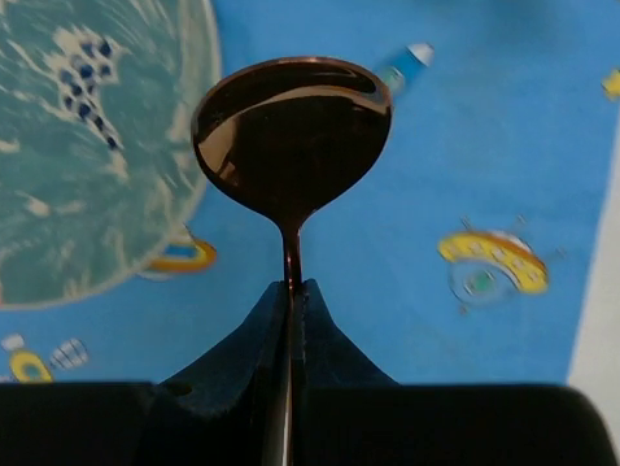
The copper spoon near (291, 123) is at a depth of 11 centimetres.
The spot at pixel (274, 72) is at a depth of 11 centimetres.
The spot at pixel (415, 369) is at a depth of 27 centimetres.
